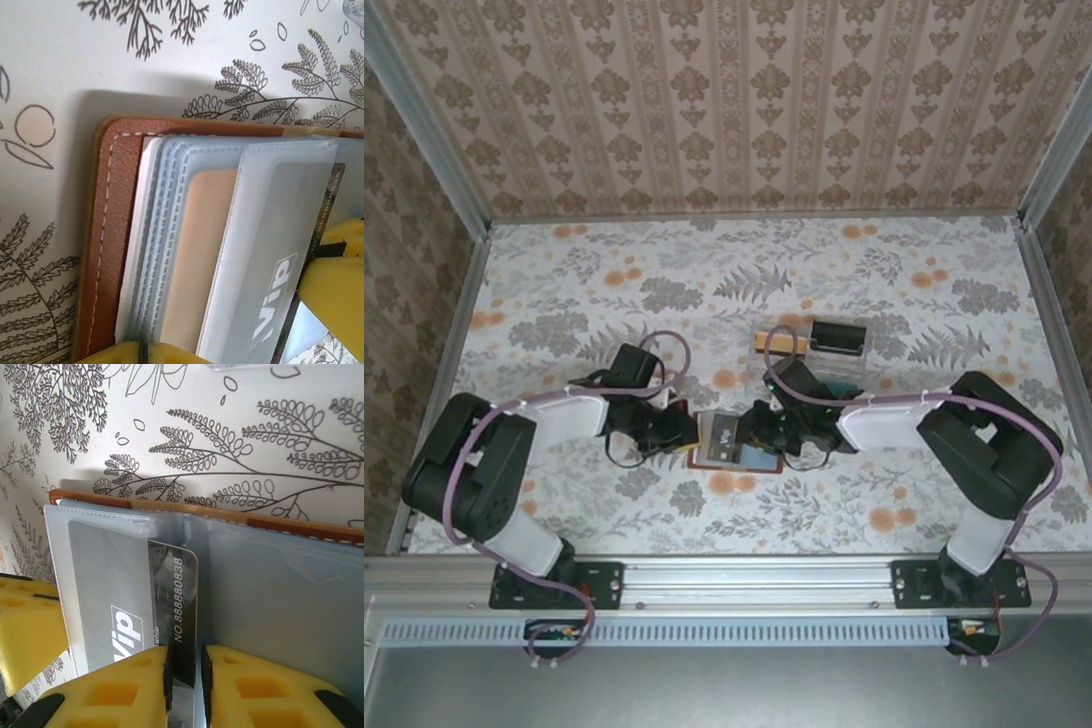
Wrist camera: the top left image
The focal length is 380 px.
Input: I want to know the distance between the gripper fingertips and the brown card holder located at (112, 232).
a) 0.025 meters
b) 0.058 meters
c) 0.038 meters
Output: c
